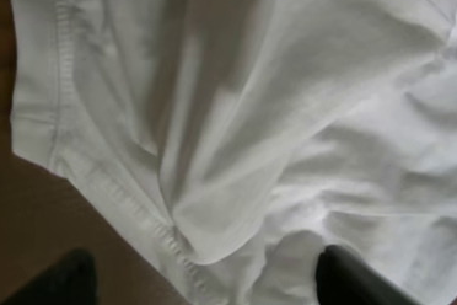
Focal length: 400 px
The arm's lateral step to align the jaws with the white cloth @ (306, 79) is 1.7 inches right.
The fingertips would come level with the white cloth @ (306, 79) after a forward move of 3.6 inches.
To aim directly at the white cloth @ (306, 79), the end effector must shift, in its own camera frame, up.
